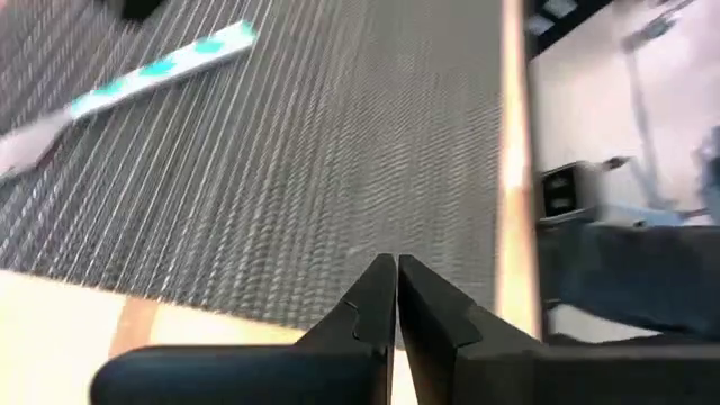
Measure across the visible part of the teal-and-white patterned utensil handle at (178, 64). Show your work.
Actual span ≈ 12.4 cm
Opposite edges: (71, 114), (253, 30)
Span in pixels = √((253 − 71)² + (114 − 30)²) = 200 px
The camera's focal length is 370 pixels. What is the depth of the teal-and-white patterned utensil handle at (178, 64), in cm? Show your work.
Depth = focal length × actual span / span in pixels = 370 × 12.4 / 200 = 22.9 cm
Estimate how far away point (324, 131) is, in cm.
26.4
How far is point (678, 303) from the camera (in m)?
0.261
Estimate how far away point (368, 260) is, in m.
0.250
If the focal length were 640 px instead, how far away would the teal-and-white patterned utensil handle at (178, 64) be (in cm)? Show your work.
Depth = focal length × actual span / span in pixels = 640 × 12.4 / 200 = 39.7 cm
